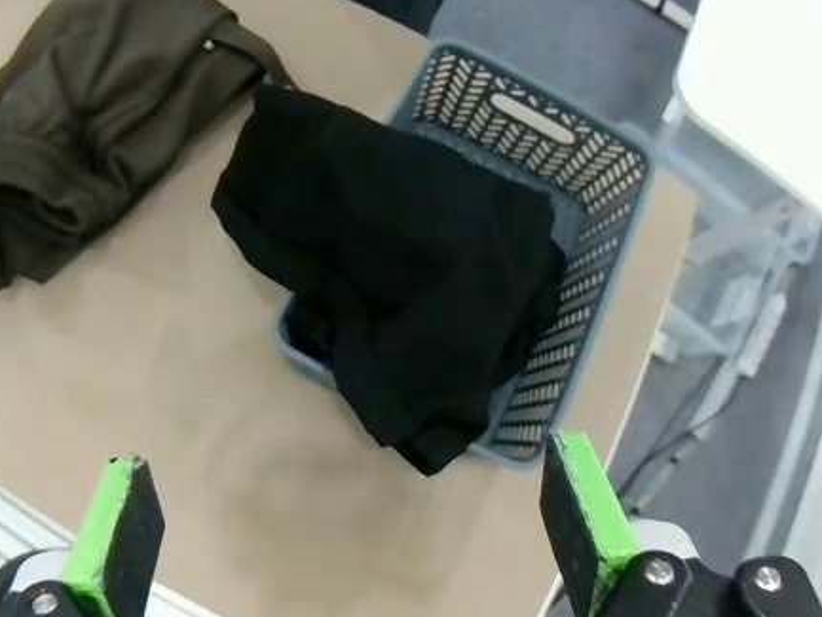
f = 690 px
Hooking the drawstring and towing it rightward across the picture would take it which way, toward the centre or away from the centre?
toward the centre
Which half of the photo would you search to find the drawstring, right or left?
left
